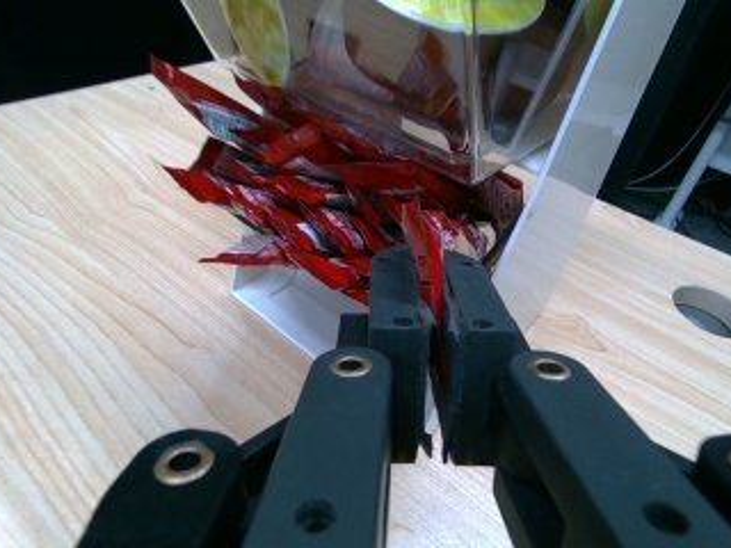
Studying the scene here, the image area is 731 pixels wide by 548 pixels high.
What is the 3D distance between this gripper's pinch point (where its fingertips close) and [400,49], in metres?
0.064

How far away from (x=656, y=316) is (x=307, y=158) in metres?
0.255

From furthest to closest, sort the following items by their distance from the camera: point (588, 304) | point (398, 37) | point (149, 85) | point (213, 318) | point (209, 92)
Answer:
point (149, 85) > point (588, 304) > point (213, 318) > point (209, 92) > point (398, 37)

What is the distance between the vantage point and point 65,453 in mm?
205

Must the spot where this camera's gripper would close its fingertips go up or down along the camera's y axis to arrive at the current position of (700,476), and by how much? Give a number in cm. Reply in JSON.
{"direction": "down", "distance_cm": 1.7}

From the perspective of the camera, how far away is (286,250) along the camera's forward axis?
0.170 metres

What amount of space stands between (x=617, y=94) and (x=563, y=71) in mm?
44

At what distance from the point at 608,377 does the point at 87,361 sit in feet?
0.873

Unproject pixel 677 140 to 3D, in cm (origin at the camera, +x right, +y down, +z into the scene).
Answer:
(102.4, -43.9, 158.7)

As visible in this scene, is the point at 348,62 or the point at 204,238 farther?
the point at 204,238

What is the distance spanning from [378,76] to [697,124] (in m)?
1.851

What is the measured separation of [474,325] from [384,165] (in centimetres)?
9.1

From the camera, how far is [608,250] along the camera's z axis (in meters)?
0.359

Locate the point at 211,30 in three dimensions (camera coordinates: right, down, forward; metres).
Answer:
(-0.056, -0.088, 0.181)

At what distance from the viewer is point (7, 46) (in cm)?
71.3

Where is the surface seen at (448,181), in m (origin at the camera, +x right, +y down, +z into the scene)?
(0.028, -0.031, 0.168)

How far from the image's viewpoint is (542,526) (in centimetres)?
6.4

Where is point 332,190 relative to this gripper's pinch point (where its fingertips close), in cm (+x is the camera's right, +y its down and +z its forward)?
(-2.4, -3.7, 7.0)

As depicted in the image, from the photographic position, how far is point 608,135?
0.203 m

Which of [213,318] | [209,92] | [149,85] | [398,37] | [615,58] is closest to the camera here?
[398,37]

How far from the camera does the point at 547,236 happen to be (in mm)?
209

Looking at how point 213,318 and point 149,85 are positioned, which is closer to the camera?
point 213,318

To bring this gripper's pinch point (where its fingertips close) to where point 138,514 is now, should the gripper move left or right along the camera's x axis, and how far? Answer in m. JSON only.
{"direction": "left", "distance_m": 0.035}

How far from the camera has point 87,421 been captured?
0.712ft

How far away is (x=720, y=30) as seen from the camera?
4.144 ft

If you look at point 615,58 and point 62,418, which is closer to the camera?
point 615,58

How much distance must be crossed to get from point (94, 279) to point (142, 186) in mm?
101
